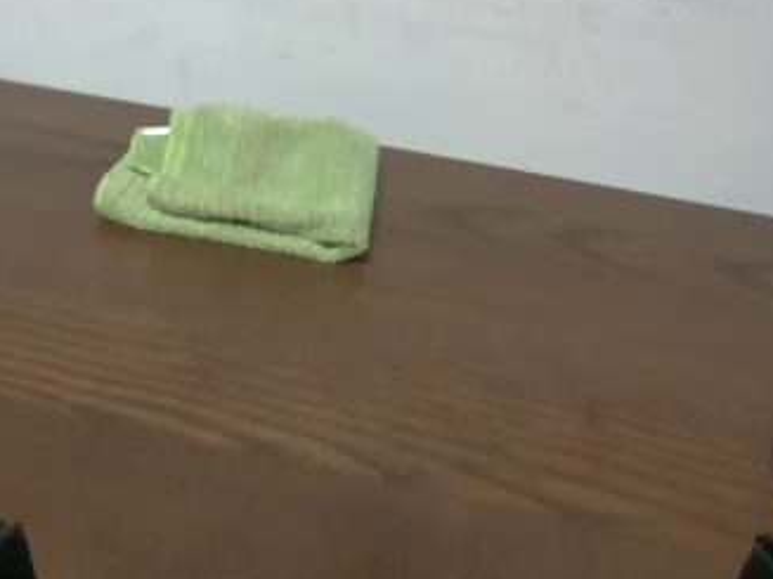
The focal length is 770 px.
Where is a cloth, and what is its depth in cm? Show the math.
Location: (256, 178)
Endpoints: (126, 154), (371, 198)
Span in pixels = sqrt((371 - 126)^2 + (198 - 154)^2) = 249 px
True span: about 15.8 cm
Depth = focal length * true span / span in pixels = 770 * 15.8 / 249 = 48.9 cm
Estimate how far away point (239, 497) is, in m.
0.309
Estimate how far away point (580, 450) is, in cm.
35.4
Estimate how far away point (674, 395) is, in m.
0.397
